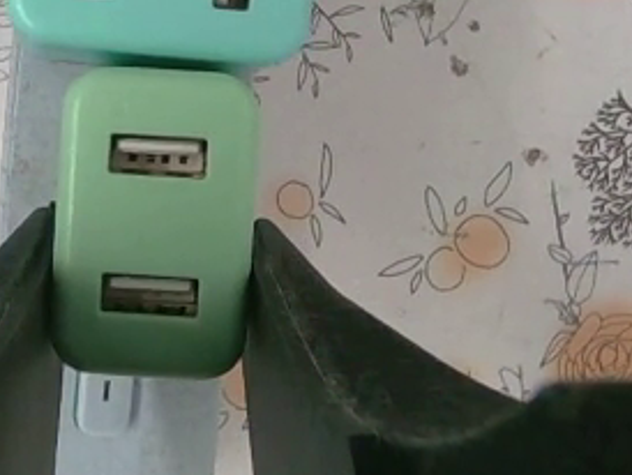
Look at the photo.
Prompt: Please tell me the depth of the spot at x=72, y=337 as seen from the camera.
Response: Approximately 0.110 m.

Prompt: Is the spot at x=211, y=457 less than 0.26 m out from the lens?
Response: Yes.

Prompt: Compare the depth of the spot at x=243, y=298 and the spot at x=552, y=77. Which is farther?
Response: The spot at x=552, y=77.

Prompt: At what distance from the camera does the spot at x=291, y=305 appear?
Response: Approximately 0.105 m.

Prompt: How far apart, point to point, are the spot at x=211, y=457 and the spot at x=314, y=314?
Response: Approximately 0.091 m.

Prompt: In the actual world, the spot at x=243, y=298 is how far from the spot at x=10, y=280?
Response: Approximately 0.028 m.

Prompt: How far is the spot at x=314, y=314 from where the picture was taken?
Response: Approximately 0.102 m.

